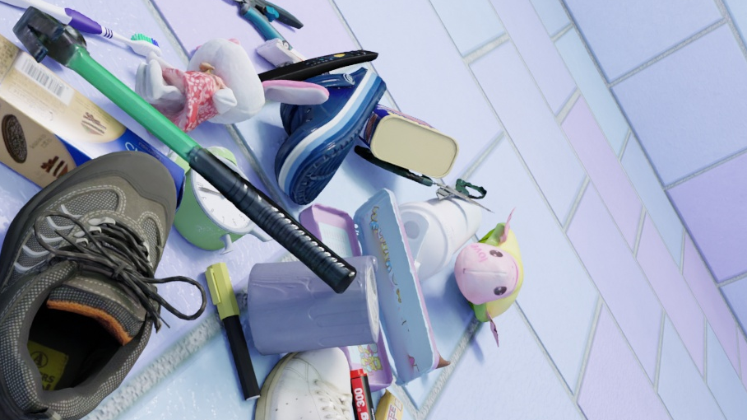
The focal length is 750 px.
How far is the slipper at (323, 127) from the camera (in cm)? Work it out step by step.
Edge pixels: (368, 67), (283, 193)
Actual size across the view ≈ 17.1 cm
Size in the image = √((368 − 283)² + (193 − 67)²) = 152 px
Distance = focal length × actual size / size in the image = 750 × 17.1 / 152 = 84.4 cm
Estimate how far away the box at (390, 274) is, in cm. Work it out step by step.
Edge pixels: (312, 205), (417, 378)
Actual size across the view ≈ 21.6 cm
Size in the image = √((417 − 312)² + (378 − 205)²) = 202 px
Distance = focal length × actual size / size in the image = 750 × 21.6 / 202 = 80.2 cm
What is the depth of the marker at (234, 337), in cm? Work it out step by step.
Edge pixels: (213, 264), (252, 398)
Actual size across the view ≈ 12.2 cm
Size in the image = √((252 − 213)² + (398 − 264)²) = 140 px
Distance = focal length × actual size / size in the image = 750 × 12.2 / 140 = 65.4 cm
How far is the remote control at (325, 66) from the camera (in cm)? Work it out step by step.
Edge pixels: (261, 80), (377, 53)
Actual size across the view ≈ 13.8 cm
Size in the image = √((377 − 261)² + (80 − 53)²) = 119 px
Distance = focal length × actual size / size in the image = 750 × 13.8 / 119 = 87.0 cm
